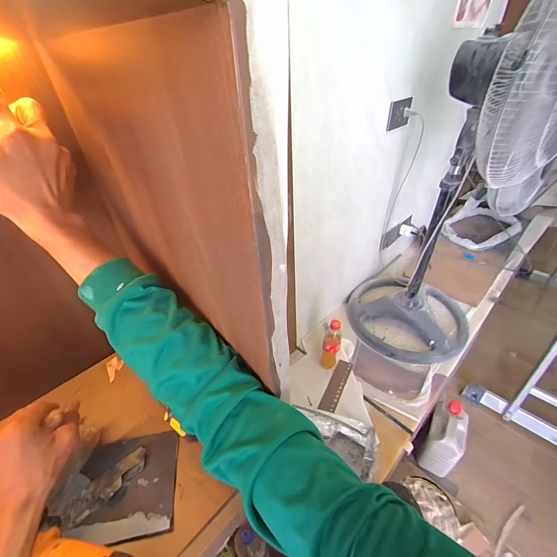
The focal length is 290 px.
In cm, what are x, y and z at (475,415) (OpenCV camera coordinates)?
(83.9, 58.0, 124.5)

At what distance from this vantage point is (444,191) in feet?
2.631

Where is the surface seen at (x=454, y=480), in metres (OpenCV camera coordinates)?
(0.639, 0.734, 1.064)

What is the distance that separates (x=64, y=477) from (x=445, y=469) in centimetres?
116.3

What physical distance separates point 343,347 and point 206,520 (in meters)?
0.702

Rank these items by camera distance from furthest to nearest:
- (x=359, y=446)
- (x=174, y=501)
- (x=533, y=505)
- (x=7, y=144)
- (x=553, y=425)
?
1. (x=553, y=425)
2. (x=533, y=505)
3. (x=359, y=446)
4. (x=174, y=501)
5. (x=7, y=144)

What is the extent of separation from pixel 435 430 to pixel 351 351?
426 millimetres

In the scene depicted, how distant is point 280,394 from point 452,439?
95.8cm

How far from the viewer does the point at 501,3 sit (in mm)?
1124

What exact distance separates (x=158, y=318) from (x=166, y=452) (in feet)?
0.743

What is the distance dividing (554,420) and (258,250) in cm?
164.8

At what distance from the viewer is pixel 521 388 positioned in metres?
1.246

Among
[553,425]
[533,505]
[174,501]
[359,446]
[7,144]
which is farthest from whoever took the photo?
[553,425]

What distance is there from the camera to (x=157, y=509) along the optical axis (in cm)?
34.3

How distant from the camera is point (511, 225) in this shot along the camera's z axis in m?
1.441

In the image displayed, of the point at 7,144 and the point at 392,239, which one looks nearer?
the point at 7,144

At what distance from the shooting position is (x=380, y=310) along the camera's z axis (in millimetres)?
1111

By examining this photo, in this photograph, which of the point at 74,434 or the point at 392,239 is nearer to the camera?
the point at 74,434

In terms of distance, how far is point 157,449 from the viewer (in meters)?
0.399

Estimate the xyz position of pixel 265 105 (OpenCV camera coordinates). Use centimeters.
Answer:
(-0.6, -8.2, 14.0)

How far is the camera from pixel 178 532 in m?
0.335

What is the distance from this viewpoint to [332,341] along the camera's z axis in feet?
2.879

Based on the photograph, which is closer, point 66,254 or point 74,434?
point 66,254
